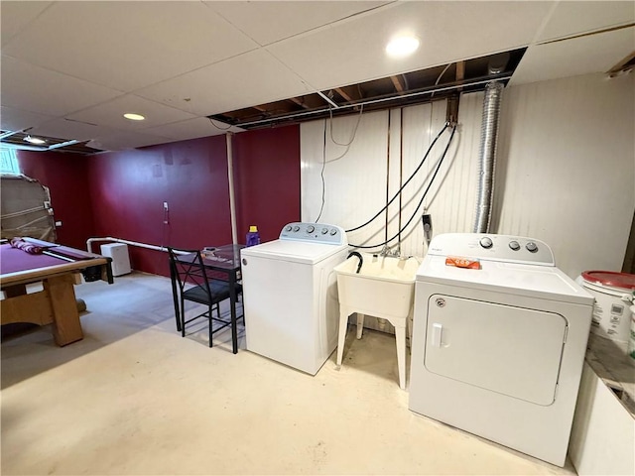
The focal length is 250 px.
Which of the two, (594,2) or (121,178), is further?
(121,178)

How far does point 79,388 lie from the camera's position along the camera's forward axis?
1910 millimetres

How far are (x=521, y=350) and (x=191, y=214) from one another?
3888 millimetres

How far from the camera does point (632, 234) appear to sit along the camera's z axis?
1.68 meters

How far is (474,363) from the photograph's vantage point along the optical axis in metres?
1.42

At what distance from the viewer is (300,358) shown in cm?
204

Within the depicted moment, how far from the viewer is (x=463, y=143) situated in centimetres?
201

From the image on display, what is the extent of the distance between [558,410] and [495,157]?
1542 millimetres

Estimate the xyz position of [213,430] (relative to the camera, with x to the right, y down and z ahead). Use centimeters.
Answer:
(-63, 118, 155)

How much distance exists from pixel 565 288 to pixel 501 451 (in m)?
0.96

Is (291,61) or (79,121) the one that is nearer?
(291,61)

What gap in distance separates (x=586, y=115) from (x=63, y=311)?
4.54m

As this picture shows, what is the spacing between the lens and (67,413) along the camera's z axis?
5.54ft

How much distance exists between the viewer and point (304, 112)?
2.41 metres

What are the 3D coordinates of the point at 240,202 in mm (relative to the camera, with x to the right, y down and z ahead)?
(-992, -454, 3281)

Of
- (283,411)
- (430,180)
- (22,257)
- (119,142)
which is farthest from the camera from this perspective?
(119,142)

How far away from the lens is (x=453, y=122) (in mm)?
1979

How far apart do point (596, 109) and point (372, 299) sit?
1.92 metres

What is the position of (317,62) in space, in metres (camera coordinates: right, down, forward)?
(0.00, -1.04, 1.52)

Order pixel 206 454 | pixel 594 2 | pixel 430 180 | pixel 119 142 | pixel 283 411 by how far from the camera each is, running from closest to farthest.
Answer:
1. pixel 594 2
2. pixel 206 454
3. pixel 283 411
4. pixel 430 180
5. pixel 119 142

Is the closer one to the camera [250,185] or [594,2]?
[594,2]

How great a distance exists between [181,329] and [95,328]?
38.0 inches

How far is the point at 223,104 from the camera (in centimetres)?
217
